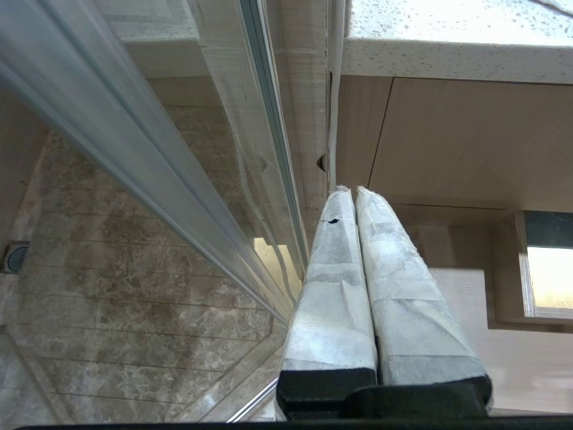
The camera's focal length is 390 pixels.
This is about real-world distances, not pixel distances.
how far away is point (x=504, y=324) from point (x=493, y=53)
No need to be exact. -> They're about 591 mm apart.
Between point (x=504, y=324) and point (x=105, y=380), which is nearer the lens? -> It looks like point (x=504, y=324) is nearer.
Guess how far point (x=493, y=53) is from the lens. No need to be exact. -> It's roughly 270 mm from the lens.
